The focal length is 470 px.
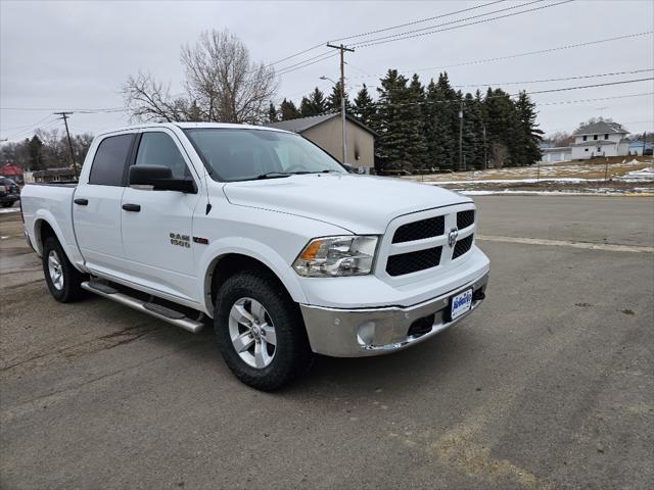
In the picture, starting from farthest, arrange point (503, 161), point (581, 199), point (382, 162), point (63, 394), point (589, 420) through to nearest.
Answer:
point (503, 161)
point (382, 162)
point (581, 199)
point (63, 394)
point (589, 420)

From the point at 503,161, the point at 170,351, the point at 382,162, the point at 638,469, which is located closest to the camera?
the point at 638,469

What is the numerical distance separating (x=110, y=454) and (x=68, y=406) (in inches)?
30.6

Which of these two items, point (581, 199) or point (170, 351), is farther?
point (581, 199)

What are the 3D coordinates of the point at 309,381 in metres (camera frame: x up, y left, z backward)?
(-0.99, 0.13, -3.40)

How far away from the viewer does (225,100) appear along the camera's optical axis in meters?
40.5

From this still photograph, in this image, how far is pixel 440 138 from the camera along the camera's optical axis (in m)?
64.6

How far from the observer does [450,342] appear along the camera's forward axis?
4.05m

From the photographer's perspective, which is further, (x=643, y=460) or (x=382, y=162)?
(x=382, y=162)

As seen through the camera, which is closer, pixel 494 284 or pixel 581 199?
pixel 494 284

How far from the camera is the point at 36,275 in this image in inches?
288

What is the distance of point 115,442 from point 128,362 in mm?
1199

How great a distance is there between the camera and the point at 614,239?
333 inches

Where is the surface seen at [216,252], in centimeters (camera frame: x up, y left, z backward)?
(-5, 78, -332)

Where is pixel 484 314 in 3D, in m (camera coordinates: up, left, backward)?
(-0.70, -1.58, -4.71)

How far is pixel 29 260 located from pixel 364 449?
8346 mm

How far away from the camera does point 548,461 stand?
7.98 feet

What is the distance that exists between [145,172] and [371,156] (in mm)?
49803

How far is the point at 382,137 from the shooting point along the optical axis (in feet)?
189

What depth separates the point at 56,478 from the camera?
96.4 inches

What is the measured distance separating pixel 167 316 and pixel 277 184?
1.40m

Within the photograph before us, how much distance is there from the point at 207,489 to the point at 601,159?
74374mm

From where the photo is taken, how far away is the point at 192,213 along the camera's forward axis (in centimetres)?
353
